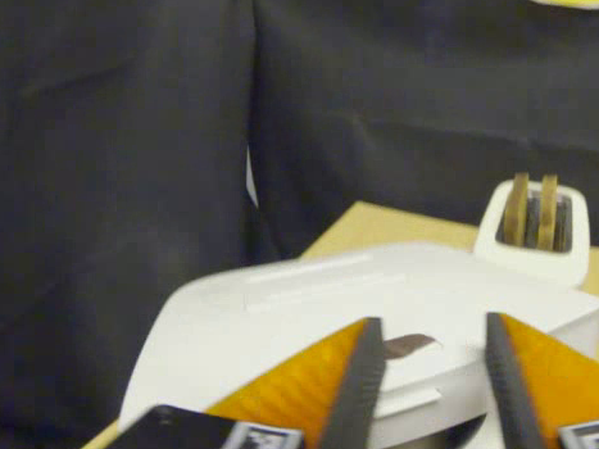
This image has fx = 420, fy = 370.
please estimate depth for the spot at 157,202 Approximately 84.1cm.
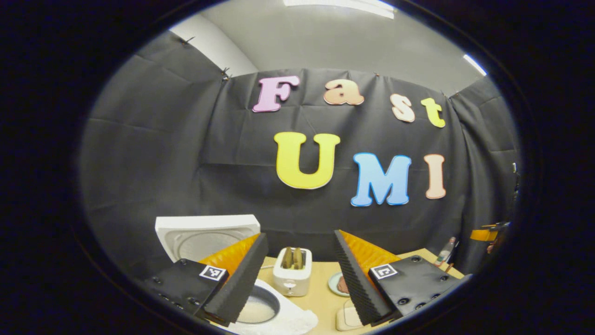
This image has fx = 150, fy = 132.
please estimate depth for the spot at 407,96 Approximately 72.3cm.
